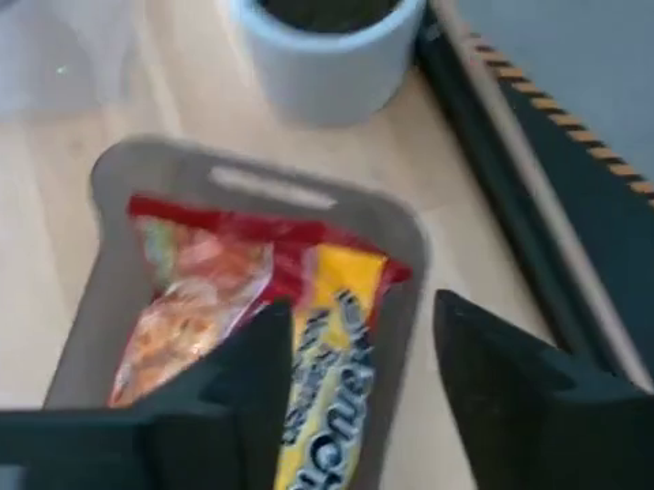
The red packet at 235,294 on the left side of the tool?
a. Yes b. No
a.
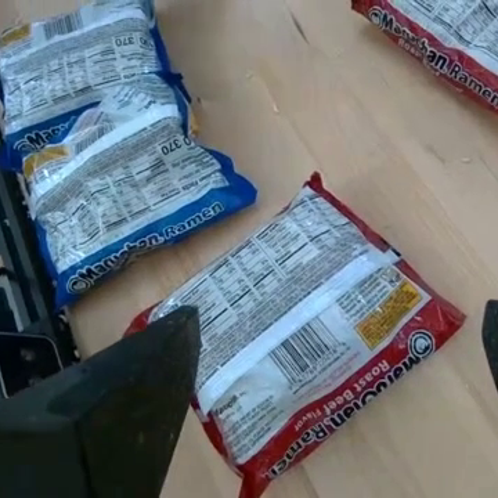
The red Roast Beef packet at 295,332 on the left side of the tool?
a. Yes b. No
a.
